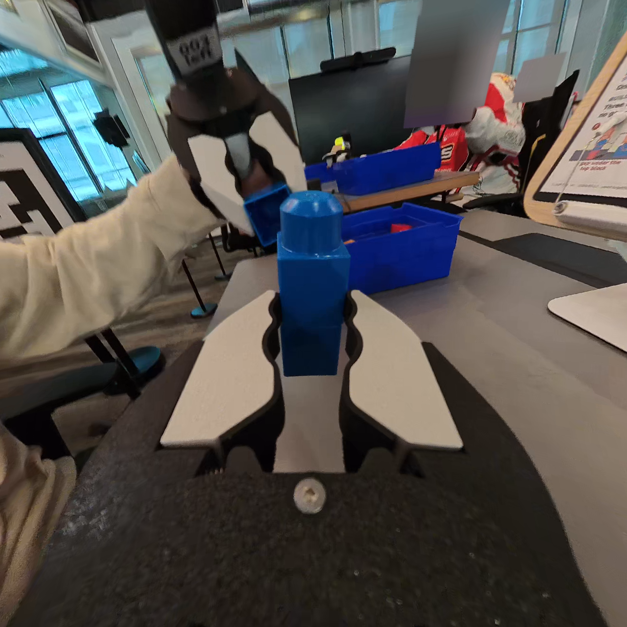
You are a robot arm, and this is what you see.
Distance of the surface at column 434, row 188 relative to the surface at column 35, row 515? Use meters. No need to be exact.
1.1
Along the viewing direction, how far away is the surface at column 318, row 74? Use meters. No need to be exact.
3.2
Estimate the camera's range to the surface at column 434, row 188. Use meters. No need to be exact.
0.8
Who's farther from the camera here, the surface at column 588, row 72 or the surface at column 571, row 324?
surface at column 588, row 72
Between the surface at column 571, row 324 and the surface at column 591, row 58, what's the distance? Use meters. No need to be exact.
6.5
Out of the surface at column 50, row 110 and the surface at column 35, row 515, which is closer in?
surface at column 35, row 515
Please tell me the depth of the surface at column 591, row 58 as seen from the camera. Use meters. No need to be exact.
3.9
